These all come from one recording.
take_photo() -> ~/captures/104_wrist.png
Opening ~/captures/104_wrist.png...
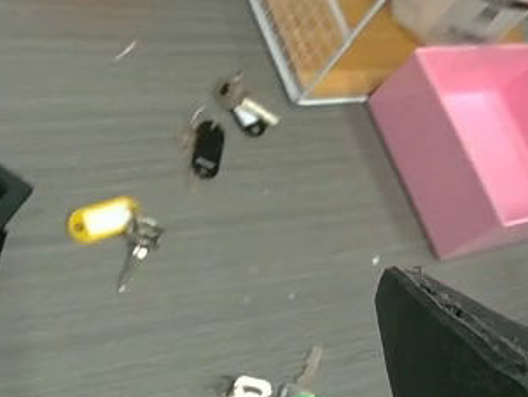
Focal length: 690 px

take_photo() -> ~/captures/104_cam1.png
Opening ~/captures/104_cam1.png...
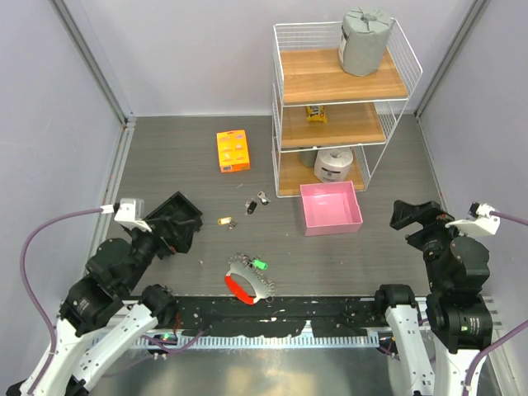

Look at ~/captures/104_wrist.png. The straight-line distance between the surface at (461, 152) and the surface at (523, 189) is 0.143 m.
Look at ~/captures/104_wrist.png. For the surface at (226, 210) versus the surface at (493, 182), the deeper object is the surface at (493, 182).
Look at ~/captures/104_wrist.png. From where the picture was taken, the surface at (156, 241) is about 0.441 m away.
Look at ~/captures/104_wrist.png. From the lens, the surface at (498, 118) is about 0.646 m away.
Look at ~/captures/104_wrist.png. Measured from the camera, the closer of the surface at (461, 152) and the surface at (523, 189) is the surface at (461, 152).
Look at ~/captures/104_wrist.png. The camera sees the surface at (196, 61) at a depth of 0.523 m.
